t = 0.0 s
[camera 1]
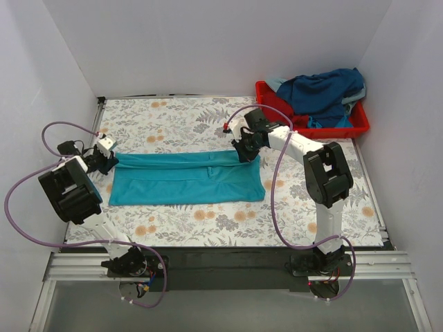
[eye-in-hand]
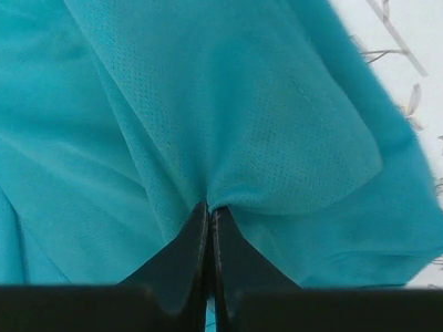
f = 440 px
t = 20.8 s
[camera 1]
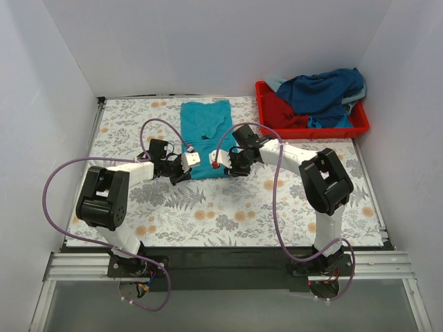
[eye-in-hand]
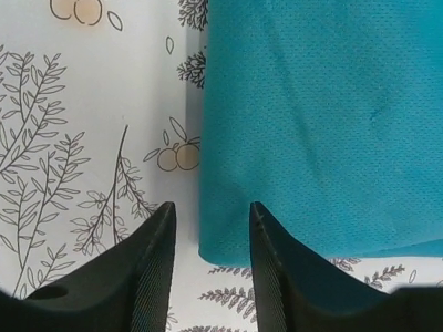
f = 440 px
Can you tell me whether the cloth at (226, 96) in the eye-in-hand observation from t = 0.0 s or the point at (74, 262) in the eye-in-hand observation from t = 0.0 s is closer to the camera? cloth at (226, 96) in the eye-in-hand observation from t = 0.0 s
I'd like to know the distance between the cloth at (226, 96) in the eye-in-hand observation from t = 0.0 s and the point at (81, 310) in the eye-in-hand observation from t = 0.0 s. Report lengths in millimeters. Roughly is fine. 132
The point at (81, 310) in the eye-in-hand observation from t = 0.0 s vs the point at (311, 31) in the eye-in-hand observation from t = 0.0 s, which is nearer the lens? point at (81, 310) in the eye-in-hand observation from t = 0.0 s
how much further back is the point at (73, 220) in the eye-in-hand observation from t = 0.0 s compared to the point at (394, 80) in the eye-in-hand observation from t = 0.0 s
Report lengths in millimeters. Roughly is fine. 27
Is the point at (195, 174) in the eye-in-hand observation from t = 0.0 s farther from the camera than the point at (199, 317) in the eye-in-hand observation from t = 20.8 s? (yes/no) No
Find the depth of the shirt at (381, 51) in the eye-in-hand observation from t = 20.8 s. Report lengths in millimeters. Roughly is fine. 148
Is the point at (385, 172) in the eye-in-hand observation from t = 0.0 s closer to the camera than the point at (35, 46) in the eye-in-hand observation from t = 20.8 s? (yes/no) No
